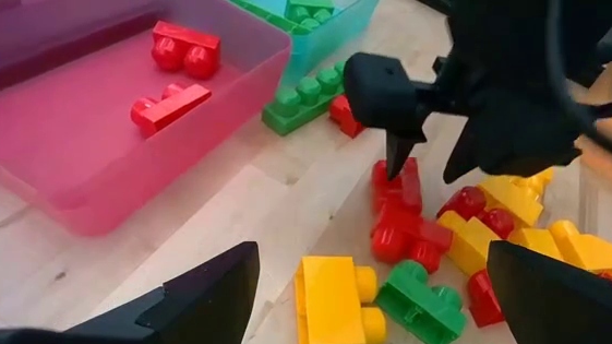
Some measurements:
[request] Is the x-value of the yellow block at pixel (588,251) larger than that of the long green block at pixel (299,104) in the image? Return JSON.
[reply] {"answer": "yes"}
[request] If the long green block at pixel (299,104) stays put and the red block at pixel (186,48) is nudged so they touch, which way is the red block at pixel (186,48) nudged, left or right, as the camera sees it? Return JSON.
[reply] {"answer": "right"}
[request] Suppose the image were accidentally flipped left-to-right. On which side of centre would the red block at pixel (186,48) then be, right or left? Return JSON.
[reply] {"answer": "right"}
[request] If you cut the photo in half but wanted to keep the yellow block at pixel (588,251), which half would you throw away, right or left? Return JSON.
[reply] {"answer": "left"}
